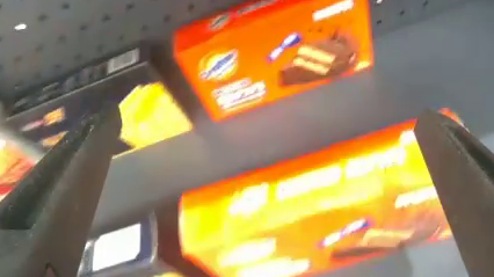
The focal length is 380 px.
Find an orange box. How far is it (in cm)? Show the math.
Location: (288, 42)
Edges: (189, 81), (369, 10)
Size in pixels = sqrt((369 - 189)**2 + (81 - 10)**2) = 193 px
Physical size ~ 17.9 cm
Distance = focal length * physical size / size in pixels = 380 * 17.9 / 193 = 35.2 cm
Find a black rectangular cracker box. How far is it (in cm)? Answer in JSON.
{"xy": [120, 79], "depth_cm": 35.7}
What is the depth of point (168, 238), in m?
0.25
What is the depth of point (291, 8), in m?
0.33
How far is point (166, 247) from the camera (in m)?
0.24
